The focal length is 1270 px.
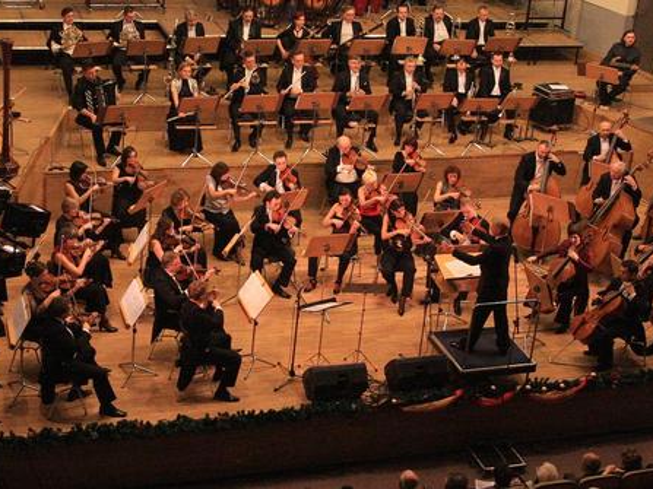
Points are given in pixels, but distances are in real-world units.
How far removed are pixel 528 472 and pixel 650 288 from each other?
2402mm

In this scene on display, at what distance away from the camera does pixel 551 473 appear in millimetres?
10309

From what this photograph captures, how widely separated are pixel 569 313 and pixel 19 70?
889cm

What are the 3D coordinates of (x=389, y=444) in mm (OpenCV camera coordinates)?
(588, 1873, 11890)

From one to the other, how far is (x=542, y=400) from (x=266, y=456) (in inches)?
106

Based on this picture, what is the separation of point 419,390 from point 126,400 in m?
2.71

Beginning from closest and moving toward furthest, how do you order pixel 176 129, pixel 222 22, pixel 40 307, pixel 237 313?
pixel 40 307 < pixel 237 313 < pixel 176 129 < pixel 222 22

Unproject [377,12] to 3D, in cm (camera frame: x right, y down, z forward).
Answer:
(83, -375, 2051)

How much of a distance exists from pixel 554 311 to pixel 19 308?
5.80 meters

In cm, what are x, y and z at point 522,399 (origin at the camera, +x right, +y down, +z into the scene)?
(187, 148, 1213)

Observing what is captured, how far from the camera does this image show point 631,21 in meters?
19.6

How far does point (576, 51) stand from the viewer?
20540mm

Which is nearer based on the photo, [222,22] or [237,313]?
[237,313]

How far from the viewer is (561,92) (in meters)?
17.7

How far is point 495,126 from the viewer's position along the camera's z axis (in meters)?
17.9

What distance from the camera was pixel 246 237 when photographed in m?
15.2

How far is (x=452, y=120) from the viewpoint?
56.2 feet

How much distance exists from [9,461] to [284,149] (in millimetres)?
6889

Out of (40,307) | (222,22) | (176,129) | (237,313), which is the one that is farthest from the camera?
(222,22)

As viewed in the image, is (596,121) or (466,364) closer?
(466,364)

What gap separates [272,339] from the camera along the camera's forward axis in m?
12.9

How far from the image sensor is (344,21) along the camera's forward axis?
58.7 feet

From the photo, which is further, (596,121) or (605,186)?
(596,121)
